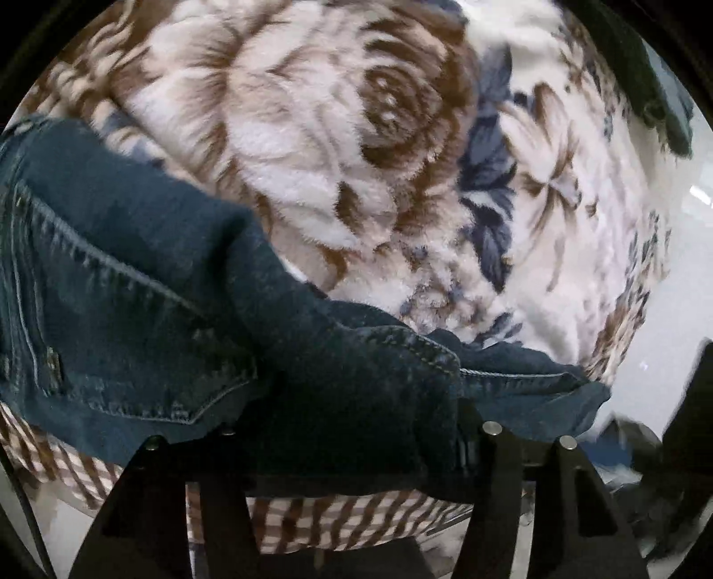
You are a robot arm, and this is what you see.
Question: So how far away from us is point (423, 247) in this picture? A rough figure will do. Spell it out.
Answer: Fourteen centimetres

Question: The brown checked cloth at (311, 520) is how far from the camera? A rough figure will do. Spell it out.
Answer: Twenty centimetres

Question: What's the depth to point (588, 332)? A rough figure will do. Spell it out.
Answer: Twenty-two centimetres

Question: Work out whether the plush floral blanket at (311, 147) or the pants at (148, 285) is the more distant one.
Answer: The plush floral blanket

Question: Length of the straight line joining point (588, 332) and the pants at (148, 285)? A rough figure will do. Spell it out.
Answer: Thirty-seven centimetres

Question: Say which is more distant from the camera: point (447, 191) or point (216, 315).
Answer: Point (447, 191)

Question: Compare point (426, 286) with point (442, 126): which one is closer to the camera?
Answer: Point (442, 126)

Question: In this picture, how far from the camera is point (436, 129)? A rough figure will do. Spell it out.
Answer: Eleven centimetres

